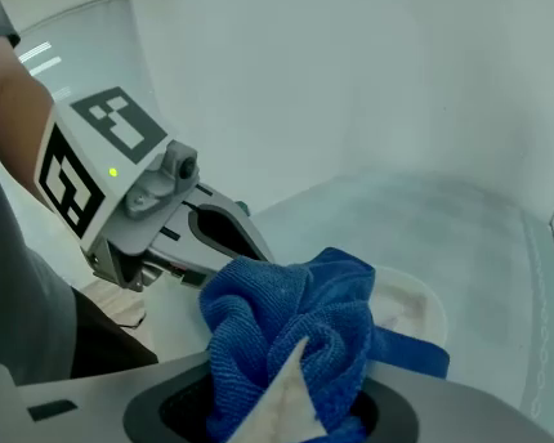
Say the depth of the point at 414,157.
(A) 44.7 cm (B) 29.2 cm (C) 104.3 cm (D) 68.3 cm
A
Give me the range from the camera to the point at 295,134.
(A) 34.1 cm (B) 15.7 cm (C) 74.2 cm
C
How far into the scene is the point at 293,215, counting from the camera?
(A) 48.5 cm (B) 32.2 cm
B
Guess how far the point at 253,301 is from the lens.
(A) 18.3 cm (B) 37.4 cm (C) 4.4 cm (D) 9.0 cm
D
